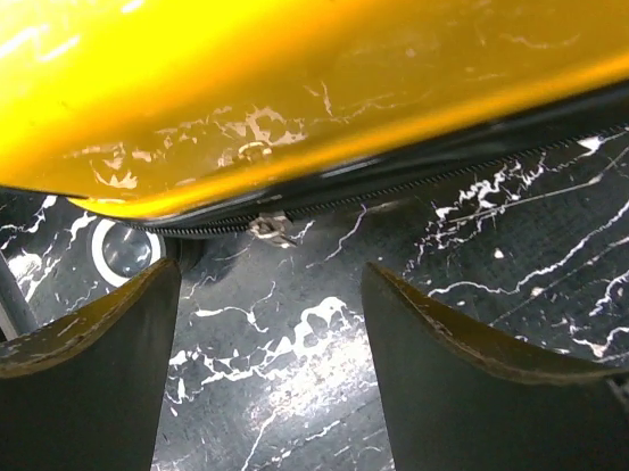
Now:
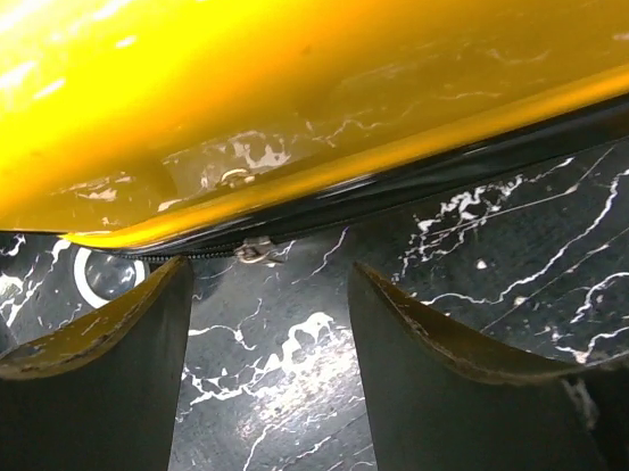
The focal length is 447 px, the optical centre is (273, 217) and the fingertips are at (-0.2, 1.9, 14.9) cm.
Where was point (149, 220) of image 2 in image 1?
[165, 190]
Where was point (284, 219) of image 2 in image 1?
[300, 194]
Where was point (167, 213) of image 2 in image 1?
[183, 184]
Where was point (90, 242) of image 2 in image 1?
[108, 211]
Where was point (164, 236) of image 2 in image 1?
[180, 207]
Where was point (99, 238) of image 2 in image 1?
[117, 206]
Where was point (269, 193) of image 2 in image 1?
[285, 167]
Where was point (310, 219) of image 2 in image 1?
[325, 195]
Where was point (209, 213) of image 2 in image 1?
[226, 185]
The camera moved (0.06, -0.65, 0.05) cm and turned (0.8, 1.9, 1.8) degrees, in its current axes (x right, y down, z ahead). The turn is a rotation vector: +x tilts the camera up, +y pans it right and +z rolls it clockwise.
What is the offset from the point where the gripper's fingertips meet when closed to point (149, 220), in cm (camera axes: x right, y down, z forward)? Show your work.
Same point in image 1: (165, 190)
Lens distortion: small
Without the rotation = (165, 190) rotated by (-0.8, -1.9, -1.8) degrees = (149, 200)
Disparity in y = 200 − 220 = -20 px
Pixels from centre = 200 − 217 = -17 px
Depth = (focal length × move down − pixels from centre × move ahead) / disparity = (447 × (-0.65) − (-17) × 0.05) / (-20) = (-290.55 − (-0.85)) / (-20) = -289.7 / (-20) = 14.5 cm
Right of the camera = (x − centre x) × depth / focal length = (149 − 273) × 14.5 / 447 = -4.0 cm
Down from the camera = (y − centre y) × depth / focal length = (220 − 217) × 14.5 / 447 = 0.1 cm
Offset = (right, down, depth) − fingertips = (-4.0, 0.1, 14.5) − (-0.2, 1.9, 14.9) = (-3.8, -1.8, -0.4) cm
Would the fingertips close on that exact spot? maybe
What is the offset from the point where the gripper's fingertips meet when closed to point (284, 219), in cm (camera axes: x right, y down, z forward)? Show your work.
Same point in image 1: (300, 194)
Lens distortion: small
Without the rotation = (300, 194) rotated by (-0.8, -1.9, -1.8) degrees = (285, 200)
Disparity in y = 200 − 219 = -19 px
Pixels from centre = 200 − 217 = -17 px
Depth = (focal length × move down − pixels from centre × move ahead) / disparity = (447 × (-0.65) − (-17) × 0.05) / (-19) = (-290.55 − (-0.85)) / (-19) = -289.7 / (-19) = 15.2 cm
Right of the camera = (x − centre x) × depth / focal length = (284 − 273) × 15.2 / 447 = 0.4 cm
Down from the camera = (y − centre y) × depth / focal length = (219 − 217) × 15.2 / 447 = 0.1 cm
Offset = (right, down, depth) − fingertips = (0.4, 0.1, 15.2) − (-0.2, 1.9, 14.9) = (0.6, -1.8, 0.3) cm
Would the fingertips close on that exact spot? no
